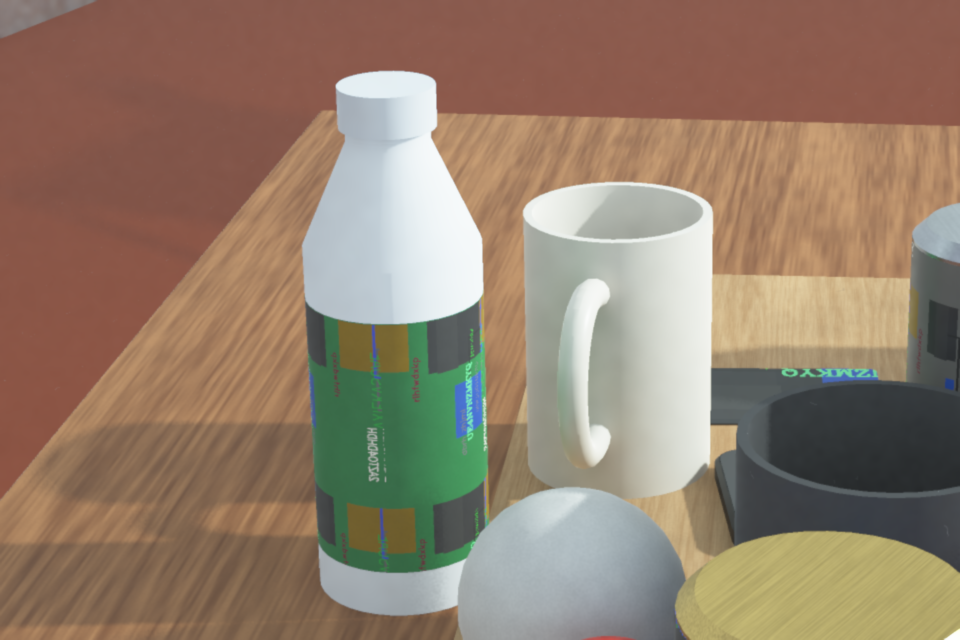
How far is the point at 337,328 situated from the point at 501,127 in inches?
21.38

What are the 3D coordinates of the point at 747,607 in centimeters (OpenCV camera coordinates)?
(5.6, 6.0, 49.5)

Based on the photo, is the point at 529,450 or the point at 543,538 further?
the point at 529,450

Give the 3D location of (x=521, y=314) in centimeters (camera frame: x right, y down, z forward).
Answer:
(1.7, -0.2, 99.7)

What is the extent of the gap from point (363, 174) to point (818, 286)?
0.355 m

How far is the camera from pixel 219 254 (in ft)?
3.532

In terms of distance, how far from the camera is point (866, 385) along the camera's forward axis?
0.681 m

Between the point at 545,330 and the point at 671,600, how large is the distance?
17.2cm

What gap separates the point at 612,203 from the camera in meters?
0.854

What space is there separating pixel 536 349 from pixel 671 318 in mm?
50

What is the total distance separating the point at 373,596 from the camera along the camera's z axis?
29.58 inches

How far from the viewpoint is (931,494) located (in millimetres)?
612

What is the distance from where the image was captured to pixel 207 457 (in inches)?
34.23

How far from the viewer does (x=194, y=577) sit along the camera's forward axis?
781 millimetres

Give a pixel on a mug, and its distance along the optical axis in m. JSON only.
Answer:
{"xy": [618, 337], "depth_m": 0.805}

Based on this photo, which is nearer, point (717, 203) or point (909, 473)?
point (909, 473)

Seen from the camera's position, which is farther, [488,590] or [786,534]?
[488,590]

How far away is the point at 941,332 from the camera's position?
2.212 feet
